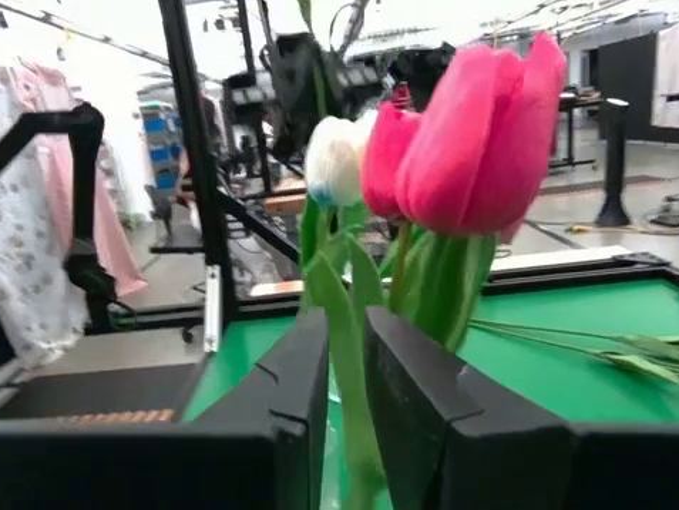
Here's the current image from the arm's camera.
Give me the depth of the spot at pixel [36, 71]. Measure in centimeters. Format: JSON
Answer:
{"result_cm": 276.5}
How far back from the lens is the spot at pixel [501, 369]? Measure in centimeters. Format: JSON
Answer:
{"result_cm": 59.1}
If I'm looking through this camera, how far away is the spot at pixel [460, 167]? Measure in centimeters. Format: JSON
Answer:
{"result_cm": 9.9}
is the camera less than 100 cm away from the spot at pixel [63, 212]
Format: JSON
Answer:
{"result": false}
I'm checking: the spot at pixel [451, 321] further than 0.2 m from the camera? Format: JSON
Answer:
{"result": false}
